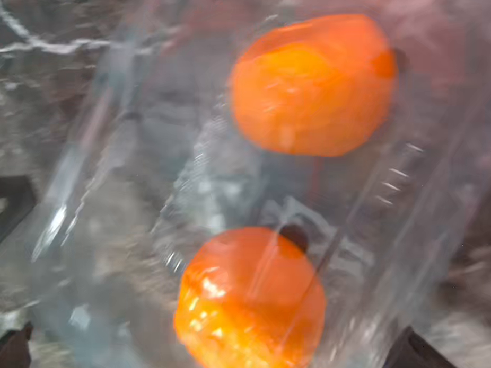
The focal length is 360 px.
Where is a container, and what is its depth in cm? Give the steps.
Position in the image: (163, 179)
Opposite edges: (93, 86), (458, 243)
Span in pixels = sqrt((458 - 93)^2 + (243 - 86)^2) = 397 px
True span: about 21.8 cm
Depth = focal length * true span / span in pixels = 360 * 21.8 / 397 = 19.8 cm
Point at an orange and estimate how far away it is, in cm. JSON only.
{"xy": [251, 309], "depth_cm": 12.7}
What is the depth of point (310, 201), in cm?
16.4
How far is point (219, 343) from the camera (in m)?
0.13
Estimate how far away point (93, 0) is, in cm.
26.2
